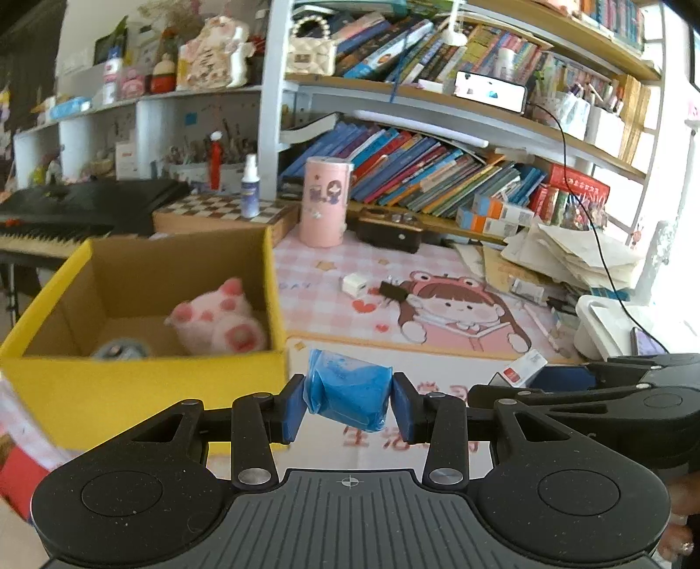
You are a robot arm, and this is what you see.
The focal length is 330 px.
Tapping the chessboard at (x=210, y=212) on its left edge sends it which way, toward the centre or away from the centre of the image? toward the centre
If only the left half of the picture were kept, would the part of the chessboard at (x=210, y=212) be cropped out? no
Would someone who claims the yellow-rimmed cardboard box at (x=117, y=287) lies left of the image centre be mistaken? no
